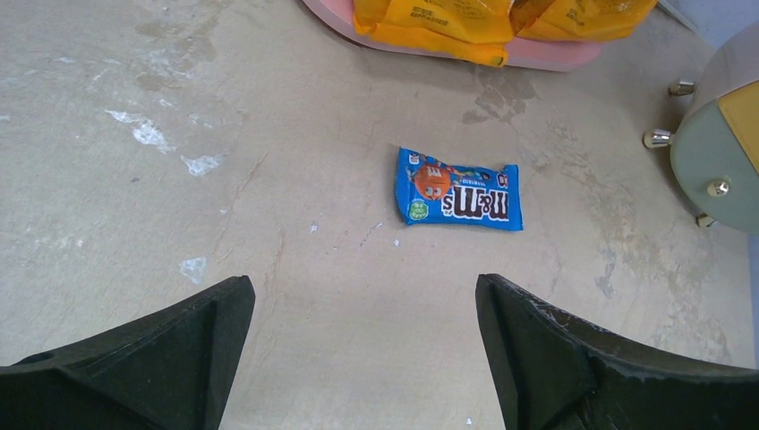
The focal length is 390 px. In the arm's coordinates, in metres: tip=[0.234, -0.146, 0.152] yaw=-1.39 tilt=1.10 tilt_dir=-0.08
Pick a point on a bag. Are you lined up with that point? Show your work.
Bag: pixel (459, 27)
Spot straight below the gripper: (282, 289)
Error right in the picture: about 0.100 m
Error up in the picture: about 0.190 m
Picture right, in the arm's axes = (cos(yaw), sin(yaw)) = (cos(-1.39), sin(-1.39)) = (0.180, -0.984)
Picture up, in the arm's axes = (-sin(yaw), cos(yaw)) = (0.984, 0.180)
Move = error right * picture right + error up * picture up = 0.100 * (0.180, -0.984) + 0.190 * (0.984, 0.180) = (0.205, -0.064) m
Goal = tip + move = (0.234, -0.146) + (0.205, -0.064) = (0.439, -0.210) m
Distance to move = sqrt(0.205^2 + (-0.064)^2) = 0.215 m
Lined up (within 0.02 m)? 0.215 >= 0.02, so no
